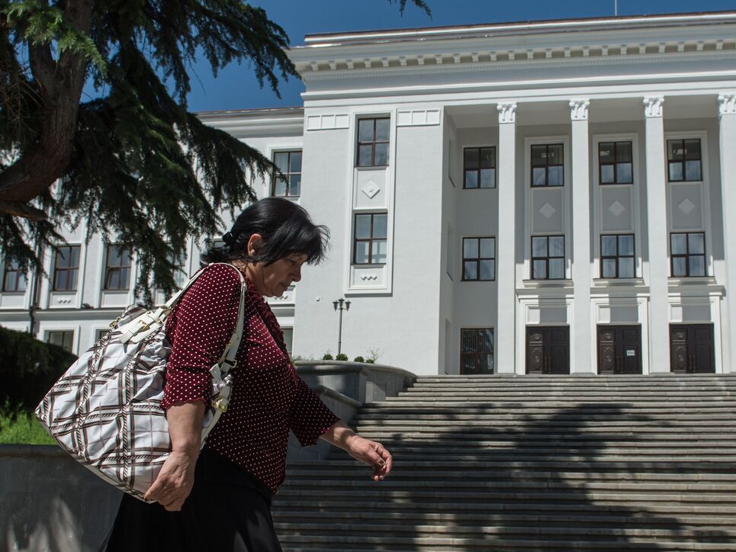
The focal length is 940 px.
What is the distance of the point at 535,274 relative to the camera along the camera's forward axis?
114ft

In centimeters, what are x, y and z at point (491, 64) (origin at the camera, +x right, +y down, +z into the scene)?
(454, -775, 3417)

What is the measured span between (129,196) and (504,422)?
926 cm

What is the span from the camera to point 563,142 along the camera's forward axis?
35.8 metres

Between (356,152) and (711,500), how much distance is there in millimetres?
24285

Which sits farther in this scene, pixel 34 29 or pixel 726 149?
pixel 726 149

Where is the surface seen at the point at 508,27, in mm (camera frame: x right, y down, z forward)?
(5042, -8928, 33384)

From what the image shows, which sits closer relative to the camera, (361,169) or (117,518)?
(117,518)

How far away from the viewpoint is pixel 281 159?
40.5 metres

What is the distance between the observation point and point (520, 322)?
34.0 m

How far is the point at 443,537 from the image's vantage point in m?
11.9

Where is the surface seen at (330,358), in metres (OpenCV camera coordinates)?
(-0.94, 2.16, 24.82)

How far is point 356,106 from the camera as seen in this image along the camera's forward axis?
115 ft

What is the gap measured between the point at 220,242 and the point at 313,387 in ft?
56.1

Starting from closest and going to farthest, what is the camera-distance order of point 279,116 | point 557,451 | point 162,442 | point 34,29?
1. point 162,442
2. point 34,29
3. point 557,451
4. point 279,116

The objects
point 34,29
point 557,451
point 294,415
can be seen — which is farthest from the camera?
point 557,451

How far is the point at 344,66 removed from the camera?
35.2 meters

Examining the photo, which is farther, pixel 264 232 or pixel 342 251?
pixel 342 251

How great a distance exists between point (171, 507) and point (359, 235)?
31873 millimetres

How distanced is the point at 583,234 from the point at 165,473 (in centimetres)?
3156

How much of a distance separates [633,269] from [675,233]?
2.07m

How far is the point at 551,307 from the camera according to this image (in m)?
34.0

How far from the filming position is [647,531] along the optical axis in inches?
454
